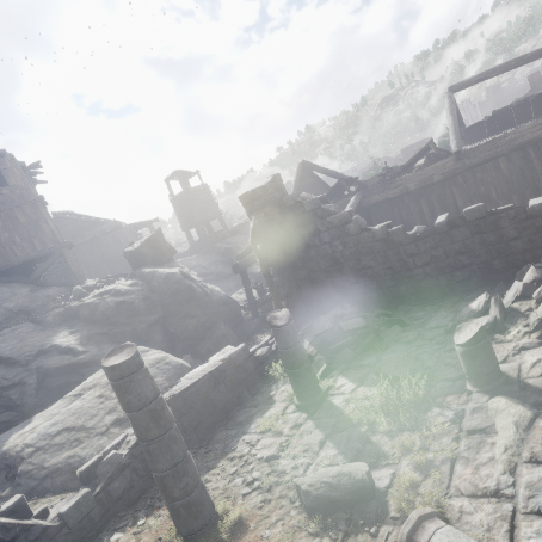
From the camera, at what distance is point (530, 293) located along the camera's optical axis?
8.14 metres

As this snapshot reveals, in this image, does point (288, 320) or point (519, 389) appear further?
point (288, 320)

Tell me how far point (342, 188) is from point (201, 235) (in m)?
26.6

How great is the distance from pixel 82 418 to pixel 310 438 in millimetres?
6594

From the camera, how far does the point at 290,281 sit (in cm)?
1358

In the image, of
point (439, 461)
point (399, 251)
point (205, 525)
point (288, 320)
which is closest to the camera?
point (439, 461)

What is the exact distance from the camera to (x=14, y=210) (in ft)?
71.2

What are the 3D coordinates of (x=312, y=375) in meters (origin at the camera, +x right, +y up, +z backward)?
(0.98, -2.41, -8.74)

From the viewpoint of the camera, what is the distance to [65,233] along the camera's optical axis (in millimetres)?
37480

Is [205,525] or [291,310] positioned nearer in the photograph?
[205,525]

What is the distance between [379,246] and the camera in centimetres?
1219

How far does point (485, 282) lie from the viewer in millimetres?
10856

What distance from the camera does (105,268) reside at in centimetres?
3802

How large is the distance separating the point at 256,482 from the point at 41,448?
6.21 metres

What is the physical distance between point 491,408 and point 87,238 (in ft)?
126

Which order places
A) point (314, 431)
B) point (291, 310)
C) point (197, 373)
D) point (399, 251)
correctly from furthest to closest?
point (291, 310) → point (399, 251) → point (197, 373) → point (314, 431)

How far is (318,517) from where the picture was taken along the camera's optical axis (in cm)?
530

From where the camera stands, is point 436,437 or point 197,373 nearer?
point 436,437

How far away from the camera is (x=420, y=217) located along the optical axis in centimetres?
1705

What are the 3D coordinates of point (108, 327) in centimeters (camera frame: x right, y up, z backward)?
(-693, -245, -1695)

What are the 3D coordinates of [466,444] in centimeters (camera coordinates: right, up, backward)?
(293, -260, -550)

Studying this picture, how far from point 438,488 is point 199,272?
31.9 metres

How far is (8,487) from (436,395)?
9.76 metres
